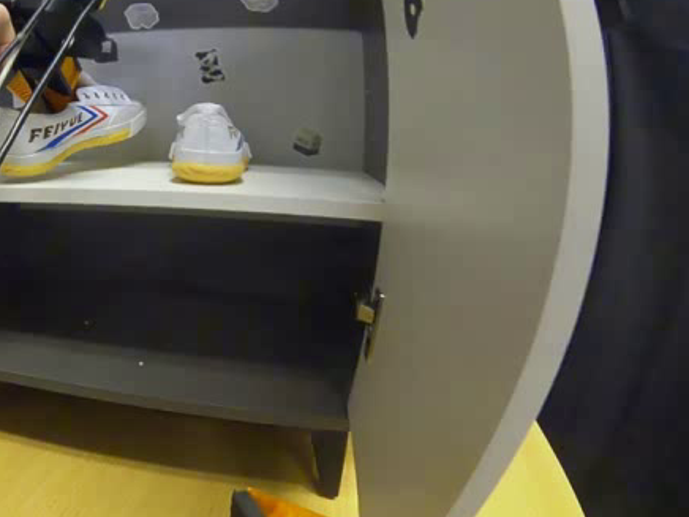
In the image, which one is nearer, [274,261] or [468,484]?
[468,484]

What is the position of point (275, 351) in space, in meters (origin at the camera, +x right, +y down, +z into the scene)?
(-0.072, 0.113, 0.536)

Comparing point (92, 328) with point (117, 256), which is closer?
point (92, 328)

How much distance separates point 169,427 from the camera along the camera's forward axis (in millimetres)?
543

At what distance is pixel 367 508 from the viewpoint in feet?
0.972

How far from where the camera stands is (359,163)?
2.188 ft

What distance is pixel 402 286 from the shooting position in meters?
0.337

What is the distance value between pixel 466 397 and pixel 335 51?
55.2 centimetres

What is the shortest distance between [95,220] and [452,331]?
56.9cm

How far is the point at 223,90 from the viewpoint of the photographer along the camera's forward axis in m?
0.622

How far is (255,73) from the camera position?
61.9 centimetres

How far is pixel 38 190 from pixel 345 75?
42.9 centimetres

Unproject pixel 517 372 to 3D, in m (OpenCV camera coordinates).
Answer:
(0.065, 0.041, 0.166)

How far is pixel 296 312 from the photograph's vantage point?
2.130ft

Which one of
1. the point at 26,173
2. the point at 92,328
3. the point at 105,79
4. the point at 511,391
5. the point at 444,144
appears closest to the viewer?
the point at 511,391

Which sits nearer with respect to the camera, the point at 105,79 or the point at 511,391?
the point at 511,391

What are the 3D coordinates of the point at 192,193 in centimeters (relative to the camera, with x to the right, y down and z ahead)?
(-11.8, -5.8, 38.0)

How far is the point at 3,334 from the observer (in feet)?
1.505

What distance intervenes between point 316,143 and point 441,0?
434mm

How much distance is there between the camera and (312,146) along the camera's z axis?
656mm

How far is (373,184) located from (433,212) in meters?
0.245

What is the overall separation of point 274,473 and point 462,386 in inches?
14.59

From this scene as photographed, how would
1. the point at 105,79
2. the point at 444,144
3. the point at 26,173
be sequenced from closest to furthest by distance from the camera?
the point at 444,144, the point at 26,173, the point at 105,79
